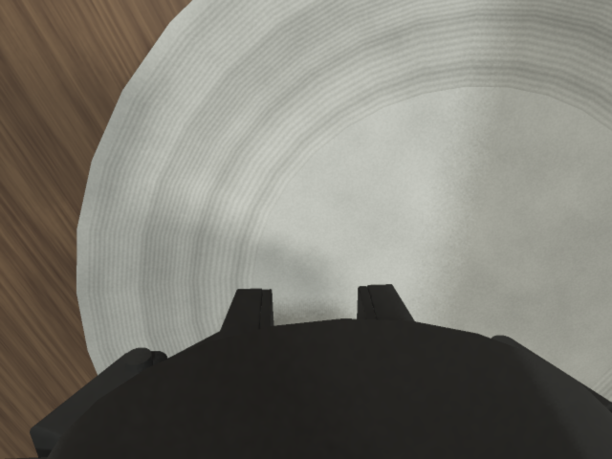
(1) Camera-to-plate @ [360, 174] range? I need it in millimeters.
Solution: 165 mm
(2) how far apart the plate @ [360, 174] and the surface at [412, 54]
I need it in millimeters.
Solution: 41 mm
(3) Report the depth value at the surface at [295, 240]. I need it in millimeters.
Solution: 174 mm
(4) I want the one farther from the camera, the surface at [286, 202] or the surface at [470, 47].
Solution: the surface at [286, 202]
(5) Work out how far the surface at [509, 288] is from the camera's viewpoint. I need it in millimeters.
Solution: 183 mm
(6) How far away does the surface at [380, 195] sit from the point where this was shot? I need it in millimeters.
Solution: 168 mm
